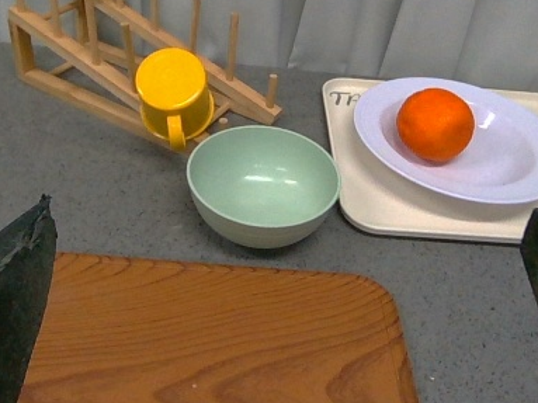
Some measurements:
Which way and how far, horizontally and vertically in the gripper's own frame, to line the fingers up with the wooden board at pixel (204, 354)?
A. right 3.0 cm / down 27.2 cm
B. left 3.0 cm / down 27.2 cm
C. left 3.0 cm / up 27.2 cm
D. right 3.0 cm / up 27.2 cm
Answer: B.
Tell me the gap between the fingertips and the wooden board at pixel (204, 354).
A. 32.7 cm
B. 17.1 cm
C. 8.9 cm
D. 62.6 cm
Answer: A.
